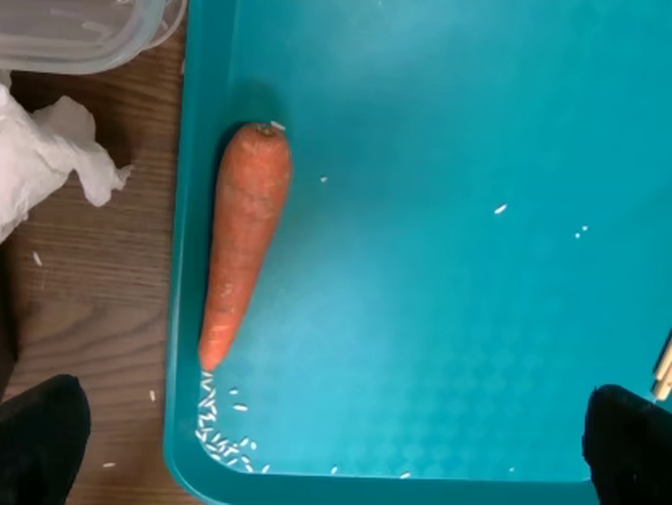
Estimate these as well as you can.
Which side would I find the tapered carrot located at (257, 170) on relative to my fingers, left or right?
left
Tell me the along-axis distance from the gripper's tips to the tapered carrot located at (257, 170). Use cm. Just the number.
12.4
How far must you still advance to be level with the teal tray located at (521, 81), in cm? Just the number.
16.4
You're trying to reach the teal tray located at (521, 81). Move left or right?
right
